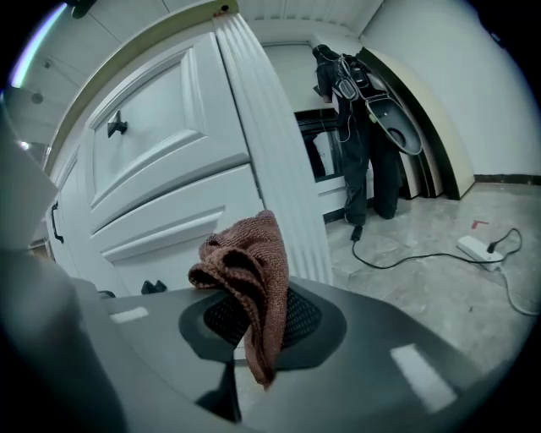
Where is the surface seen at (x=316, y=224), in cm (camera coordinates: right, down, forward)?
(4.4, 1.2, 11.4)

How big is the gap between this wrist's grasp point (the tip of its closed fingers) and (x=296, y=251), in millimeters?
37

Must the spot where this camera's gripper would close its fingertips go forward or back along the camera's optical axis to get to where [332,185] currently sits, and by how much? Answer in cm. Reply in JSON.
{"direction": "forward", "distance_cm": 101.2}

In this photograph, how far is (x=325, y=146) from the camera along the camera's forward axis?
1.151 metres

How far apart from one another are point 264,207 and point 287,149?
0.055 meters

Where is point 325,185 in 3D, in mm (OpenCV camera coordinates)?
(537, -251, 1134)

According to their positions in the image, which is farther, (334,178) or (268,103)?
(334,178)

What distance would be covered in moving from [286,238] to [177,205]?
0.104 metres

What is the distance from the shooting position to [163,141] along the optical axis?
9.7 cm

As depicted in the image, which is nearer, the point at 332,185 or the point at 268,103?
the point at 268,103

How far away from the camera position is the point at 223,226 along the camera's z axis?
0.108 metres

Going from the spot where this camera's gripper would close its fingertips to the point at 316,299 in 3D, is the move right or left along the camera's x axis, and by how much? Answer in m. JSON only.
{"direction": "right", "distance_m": 0.033}

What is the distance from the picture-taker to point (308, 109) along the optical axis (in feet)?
3.544

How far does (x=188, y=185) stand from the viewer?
0.102 meters

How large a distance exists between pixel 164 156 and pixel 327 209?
119.4 centimetres

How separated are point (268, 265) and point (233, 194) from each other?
2.49 inches

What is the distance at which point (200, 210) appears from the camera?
10.4 centimetres

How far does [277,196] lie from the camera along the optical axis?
10.8cm

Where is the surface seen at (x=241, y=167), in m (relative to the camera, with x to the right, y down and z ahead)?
(-0.023, -0.037, 0.103)

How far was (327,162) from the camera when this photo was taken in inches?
45.67

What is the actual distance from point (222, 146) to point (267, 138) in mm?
39

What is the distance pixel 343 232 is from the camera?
918 millimetres

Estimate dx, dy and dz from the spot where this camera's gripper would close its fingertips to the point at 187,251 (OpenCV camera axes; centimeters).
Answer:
(-7.6, -1.3, 0.6)

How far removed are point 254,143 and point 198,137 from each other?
2.04 inches

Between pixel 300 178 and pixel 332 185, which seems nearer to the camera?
pixel 300 178
